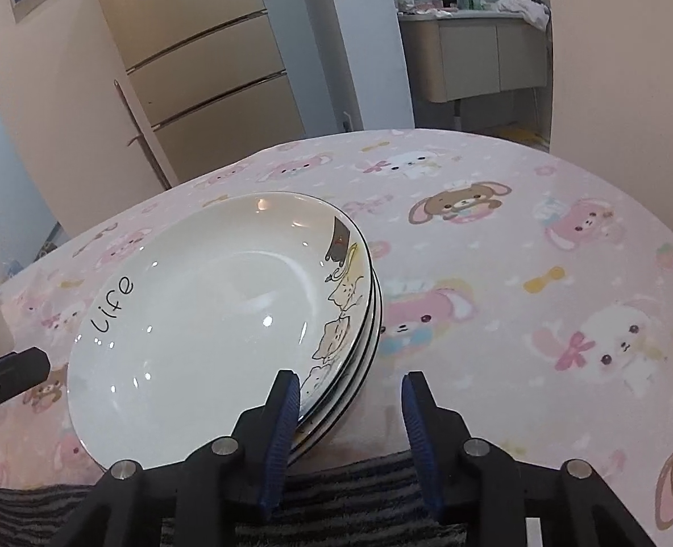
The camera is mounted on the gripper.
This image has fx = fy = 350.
Which one is less deep in the scene, the spot at [408, 290] or the spot at [540, 166]?
=> spot at [408, 290]
Which is farther from the spot the photo was taken from, the spot at [343, 421] or the spot at [425, 431]?
=> spot at [343, 421]
Quick one: depth of the spot at [609, 120] (cm)?
=> 31.4
Give an estimate of the distance between the spot at [363, 444] and the spot at [425, 431]. In cm, please.
=> 8.2
The spot at [363, 444] — depth (cm)?
=> 15.5
